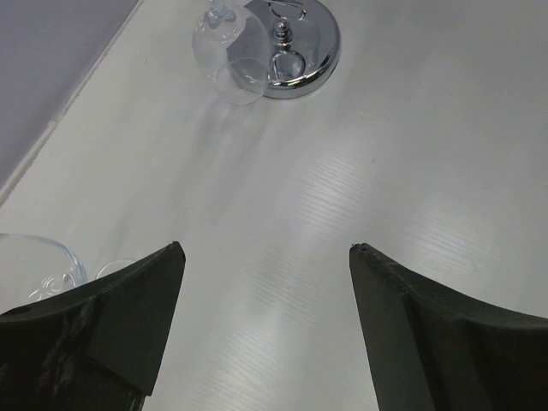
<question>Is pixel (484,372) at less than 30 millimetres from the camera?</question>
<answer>No</answer>
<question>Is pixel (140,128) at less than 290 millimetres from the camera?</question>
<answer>No</answer>
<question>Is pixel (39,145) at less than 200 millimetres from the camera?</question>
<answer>No</answer>
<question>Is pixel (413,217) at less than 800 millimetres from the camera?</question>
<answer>Yes</answer>
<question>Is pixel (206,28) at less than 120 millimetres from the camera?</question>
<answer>No</answer>
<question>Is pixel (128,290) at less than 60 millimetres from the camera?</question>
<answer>No</answer>
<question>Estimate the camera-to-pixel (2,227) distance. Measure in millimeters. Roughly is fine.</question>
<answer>400 millimetres from the camera.</answer>
